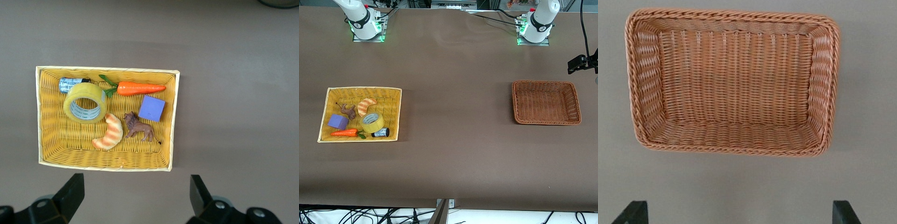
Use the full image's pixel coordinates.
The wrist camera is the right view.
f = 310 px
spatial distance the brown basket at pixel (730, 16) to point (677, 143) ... 238 millimeters
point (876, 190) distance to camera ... 622 millimeters
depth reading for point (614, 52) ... 561 millimeters
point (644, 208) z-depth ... 152 millimeters
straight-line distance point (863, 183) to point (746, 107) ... 278 millimeters
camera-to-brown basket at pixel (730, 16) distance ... 470 millimeters
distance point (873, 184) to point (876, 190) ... 15 millimeters
